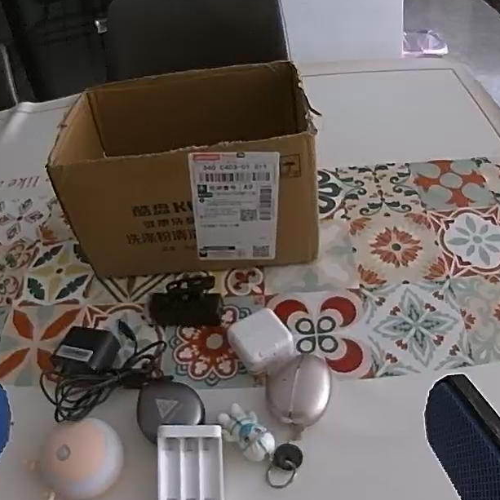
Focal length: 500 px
1. what is distance of the round peach-and-white night light located at 80,459 to the camera
I need it in centimeters.
34.7 cm.
2. what is distance of the small black clip-like gadget located at 186,304 to the camera
I need it in centimeters.
45.6 cm.
3. what is distance of the open brown cardboard box located at 190,186 to the camera
I need it in centimeters.
43.0 cm.
4. what is distance of the silver egg-shaped case located at 298,386 to the camera
I need it in centimeters.
37.1 cm.
5. what is distance of the white plastic three-slot battery charger located at 190,475 to the camera
I need it in centimeters.
34.1 cm.
6. what is distance of the dark grey round case located at 171,412 to the camera
I need it in centimeters.
37.3 cm.
7. Tell me which of the small white astronaut keychain located at 251,435 and the patterned tile-print runner located at 439,263 sits nearer to the lens.
The small white astronaut keychain.
8. Give the 3D distance separating the white plastic three-slot battery charger located at 190,475 and the patterned tile-print runner located at 439,263. I need it in centimeters.
31.1 cm.
